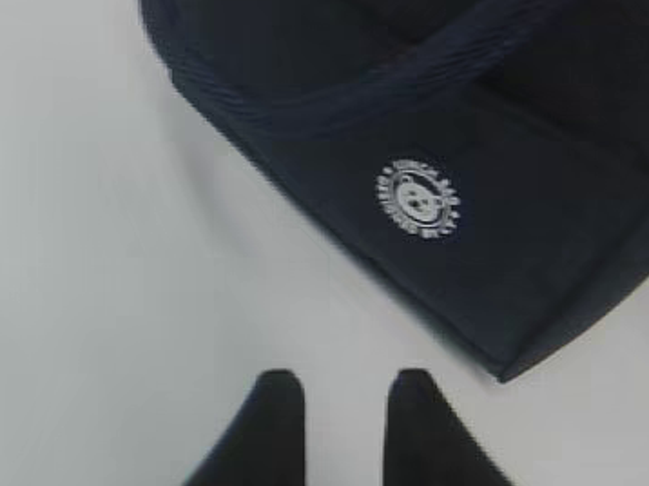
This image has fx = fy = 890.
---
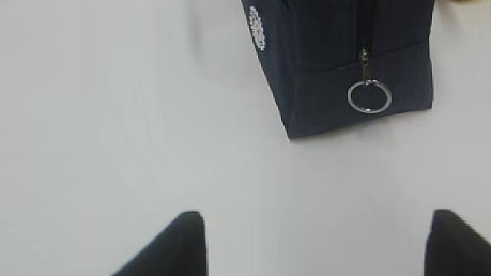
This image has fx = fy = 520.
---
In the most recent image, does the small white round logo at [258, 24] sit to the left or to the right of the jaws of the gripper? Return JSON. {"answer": "left"}
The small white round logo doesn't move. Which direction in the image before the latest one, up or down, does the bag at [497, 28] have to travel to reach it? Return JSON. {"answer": "down"}
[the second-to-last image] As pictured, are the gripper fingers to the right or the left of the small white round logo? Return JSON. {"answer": "left"}
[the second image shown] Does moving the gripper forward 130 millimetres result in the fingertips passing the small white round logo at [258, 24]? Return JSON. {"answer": false}
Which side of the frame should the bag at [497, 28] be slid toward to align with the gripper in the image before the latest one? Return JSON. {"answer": "left"}
